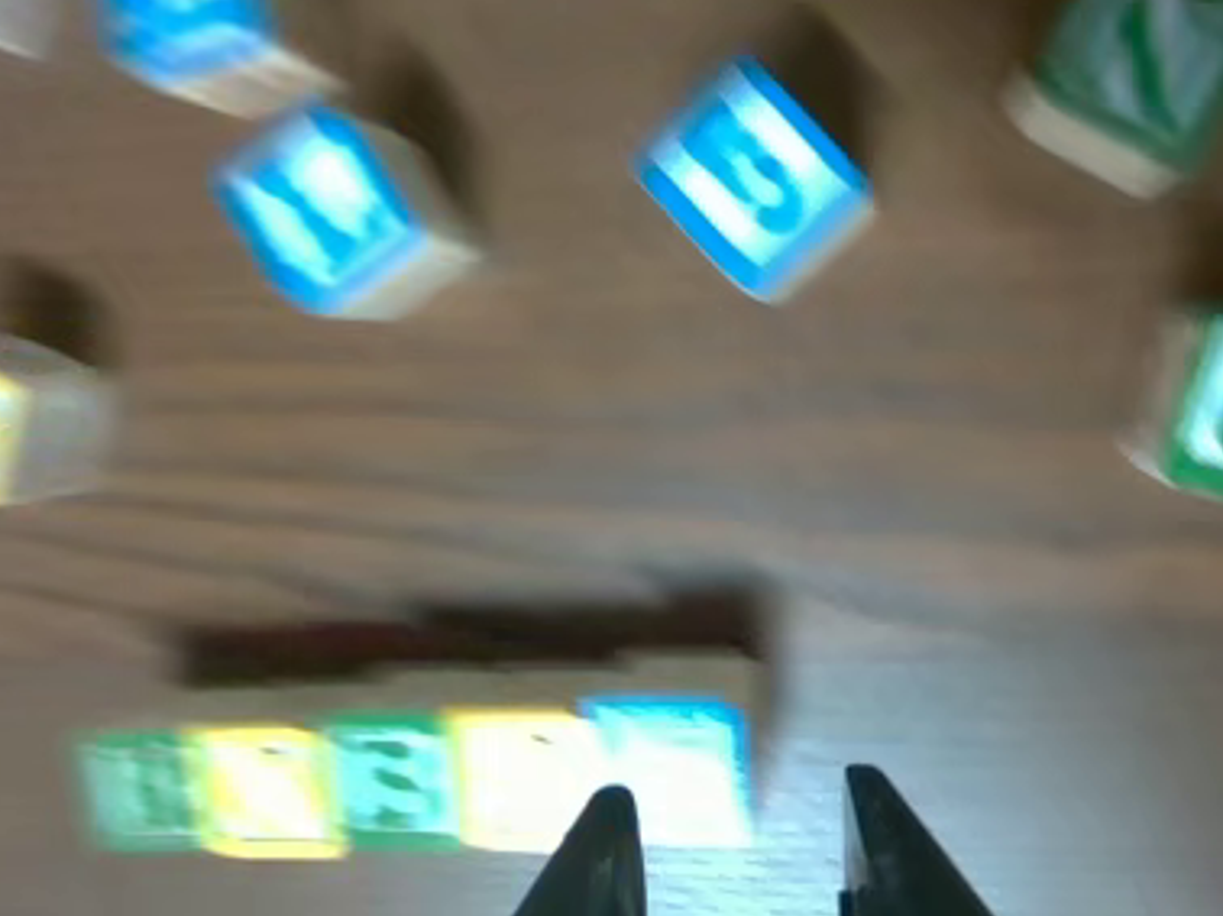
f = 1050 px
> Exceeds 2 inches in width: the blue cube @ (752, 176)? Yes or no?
No.
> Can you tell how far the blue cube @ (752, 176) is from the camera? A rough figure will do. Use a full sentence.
The blue cube @ (752, 176) has a depth from the camera of 8 inches.
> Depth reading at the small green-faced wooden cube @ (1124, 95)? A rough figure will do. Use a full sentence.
The small green-faced wooden cube @ (1124, 95) appears at a camera distance of 7 inches.
